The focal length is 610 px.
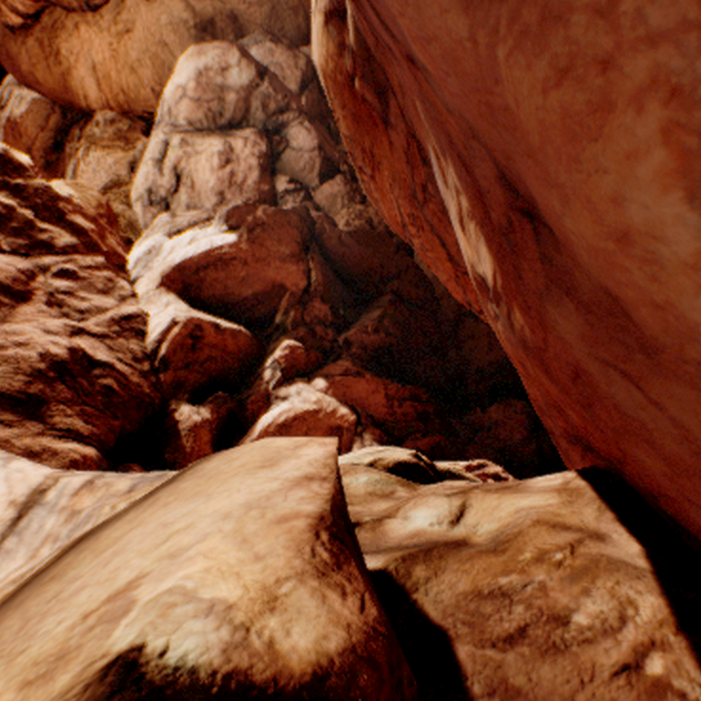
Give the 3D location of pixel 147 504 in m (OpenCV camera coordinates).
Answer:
(-1.64, 1.28, 5.01)

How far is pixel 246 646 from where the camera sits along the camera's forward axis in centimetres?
295

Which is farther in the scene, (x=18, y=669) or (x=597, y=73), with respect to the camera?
(x=18, y=669)

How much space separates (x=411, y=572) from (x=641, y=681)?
2354mm

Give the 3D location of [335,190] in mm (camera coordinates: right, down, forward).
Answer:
(-605, -8092, 33816)

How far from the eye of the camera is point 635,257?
11.0ft

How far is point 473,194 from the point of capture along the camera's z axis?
6809mm

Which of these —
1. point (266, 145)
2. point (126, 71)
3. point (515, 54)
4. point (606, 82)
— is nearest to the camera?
point (606, 82)

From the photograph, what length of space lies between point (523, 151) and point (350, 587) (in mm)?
2913

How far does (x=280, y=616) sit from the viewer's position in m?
3.16

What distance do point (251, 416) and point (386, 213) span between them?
994cm

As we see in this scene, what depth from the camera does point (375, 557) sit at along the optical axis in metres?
6.35

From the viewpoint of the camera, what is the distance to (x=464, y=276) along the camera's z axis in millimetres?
11315

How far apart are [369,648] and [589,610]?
10.3 ft

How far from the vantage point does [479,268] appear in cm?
780

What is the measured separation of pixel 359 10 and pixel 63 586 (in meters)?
5.54

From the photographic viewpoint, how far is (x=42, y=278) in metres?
22.1

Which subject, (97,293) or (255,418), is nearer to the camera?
(255,418)

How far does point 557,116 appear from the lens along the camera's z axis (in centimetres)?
320

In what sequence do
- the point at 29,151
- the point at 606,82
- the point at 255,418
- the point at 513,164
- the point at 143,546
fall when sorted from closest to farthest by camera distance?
the point at 606,82 < the point at 143,546 < the point at 513,164 < the point at 255,418 < the point at 29,151

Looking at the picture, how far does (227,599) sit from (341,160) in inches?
1356

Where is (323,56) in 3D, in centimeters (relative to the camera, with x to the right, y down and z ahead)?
(-38, -502, 1163)

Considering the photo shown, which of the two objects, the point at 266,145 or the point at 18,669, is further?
the point at 266,145
